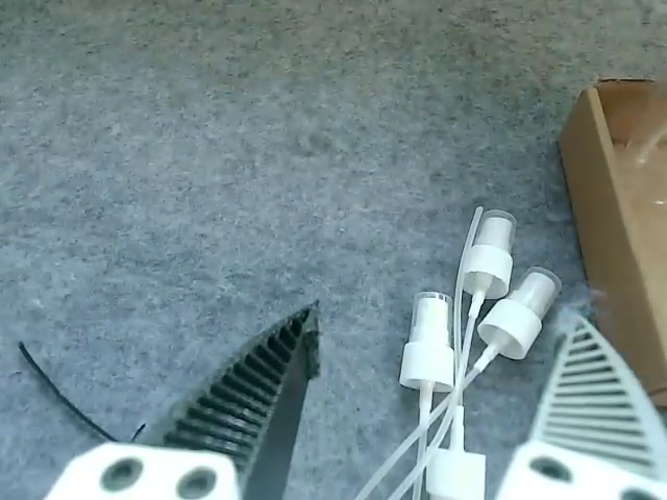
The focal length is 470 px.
If I'm looking through this camera, how far away is the spot at pixel (129, 71)? A rough figure will do. Tell me briefly. Answer: Its depth is about 30 cm.
I want to know how far the grey tabletop seen at (208, 157) is from the camera. A rough figure will do. Tell me briefly. Answer: Close to 27 cm.
Is the spot at pixel (598, 35) in excess of 20 cm from the lens? Answer: Yes.
